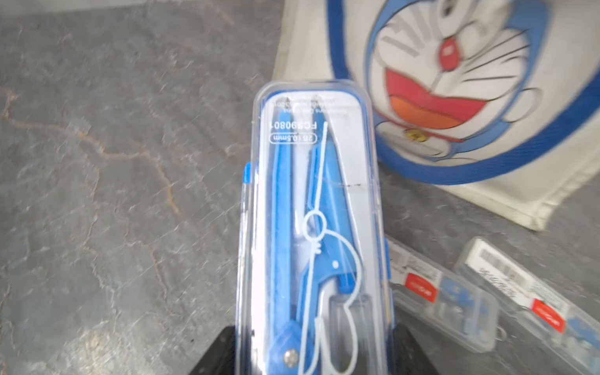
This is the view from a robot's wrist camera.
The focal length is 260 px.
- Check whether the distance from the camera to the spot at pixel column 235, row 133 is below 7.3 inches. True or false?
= False
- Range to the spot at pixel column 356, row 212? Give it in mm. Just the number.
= 94
